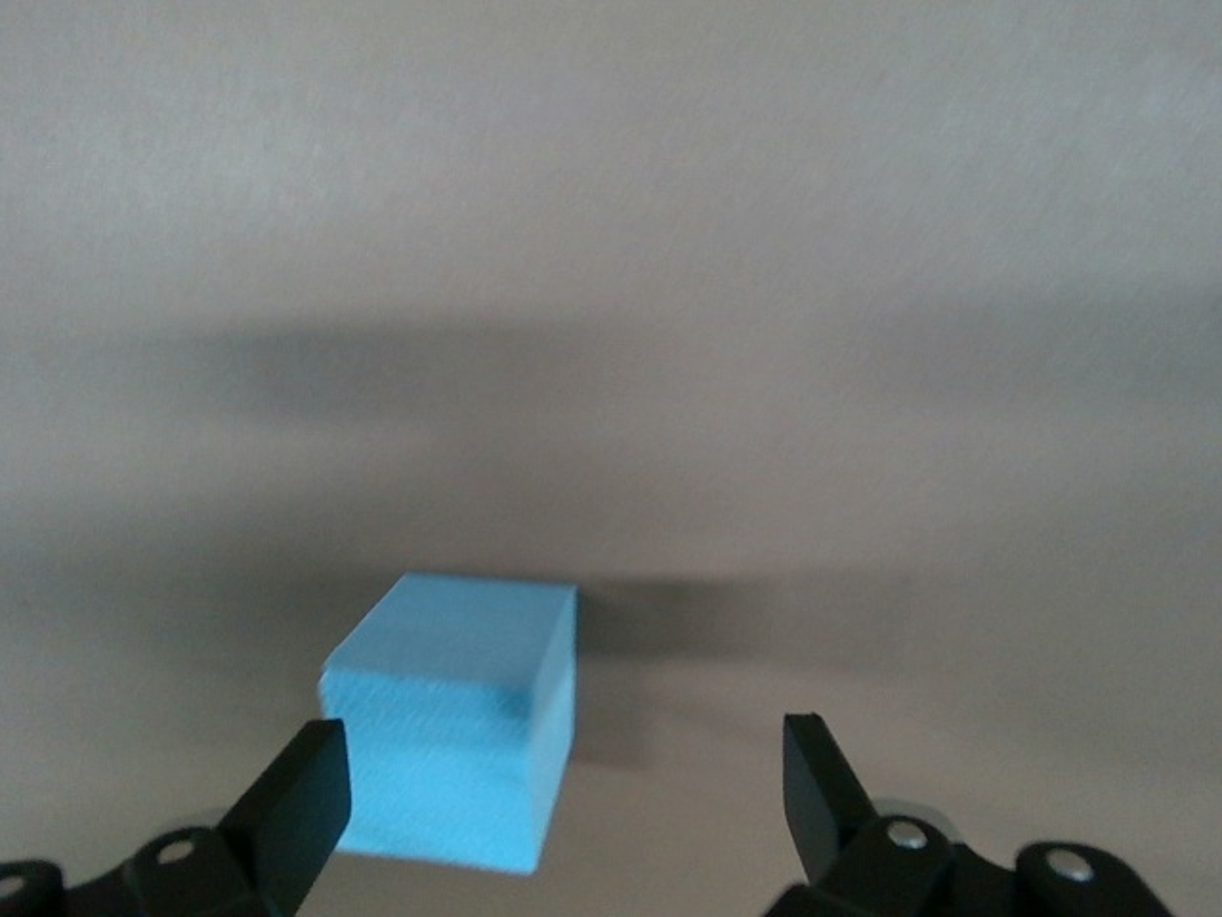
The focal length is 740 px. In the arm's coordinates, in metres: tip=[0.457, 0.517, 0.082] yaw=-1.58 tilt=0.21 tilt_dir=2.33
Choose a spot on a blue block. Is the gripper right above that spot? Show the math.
Blue block: at (447, 686)
Where the gripper would land: (617, 580)
Gap right in the image ≈ -0.036 m
Gap up in the image ≈ -0.004 m
Image right, in the arm's axes = (cos(yaw), sin(yaw)) = (cos(-1.58), sin(-1.58)) = (-0.009, -1.000)
Image up, in the arm's axes = (-sin(yaw), cos(yaw)) = (1.000, -0.009)
Move = gap right * image right + gap up * image up = -0.036 * (-0.009, -1.000) + (-0.004) * (1.000, -0.009) = (-0.004, 0.036) m
Target = tip + move = (0.457, 0.517) + (-0.004, 0.036) = (0.453, 0.553) m
Distance to move = sqrt((-0.004)^2 + 0.036^2) = 0.036 m
Lined up (within 0.02 m)? 0.036 >= 0.02, so no
